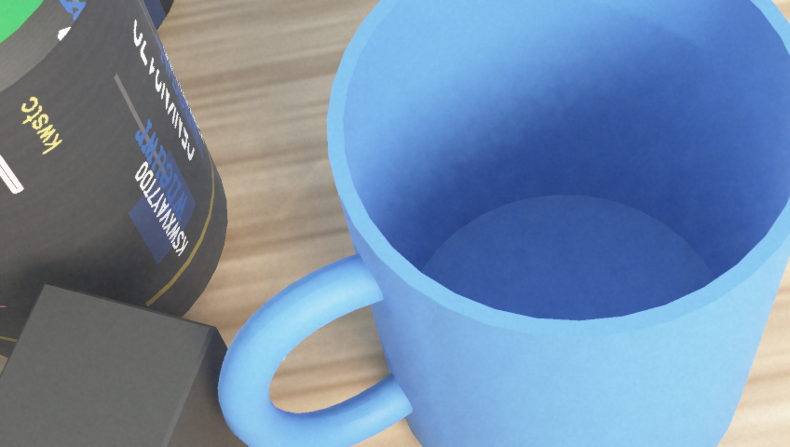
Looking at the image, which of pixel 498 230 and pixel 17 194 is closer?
pixel 17 194

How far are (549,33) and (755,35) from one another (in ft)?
0.162

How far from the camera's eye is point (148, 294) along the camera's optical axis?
0.322 meters

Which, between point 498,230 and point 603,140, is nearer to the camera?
point 603,140

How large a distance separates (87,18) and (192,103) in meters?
0.128

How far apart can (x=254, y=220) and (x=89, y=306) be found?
9.4 centimetres

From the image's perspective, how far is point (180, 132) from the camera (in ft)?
1.009

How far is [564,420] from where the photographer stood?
25.3 cm

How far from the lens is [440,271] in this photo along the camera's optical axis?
341 millimetres

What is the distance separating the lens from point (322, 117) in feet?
1.221

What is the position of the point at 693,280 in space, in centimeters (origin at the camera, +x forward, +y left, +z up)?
(33.3, -7.5, -1.4)

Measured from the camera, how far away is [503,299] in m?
0.336

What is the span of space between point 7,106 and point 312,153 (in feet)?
0.430

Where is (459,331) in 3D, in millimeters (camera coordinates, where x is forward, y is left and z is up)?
(229, -11, -19)

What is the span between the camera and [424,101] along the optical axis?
0.288 metres

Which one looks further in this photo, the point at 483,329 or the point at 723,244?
the point at 723,244

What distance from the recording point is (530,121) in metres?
0.316
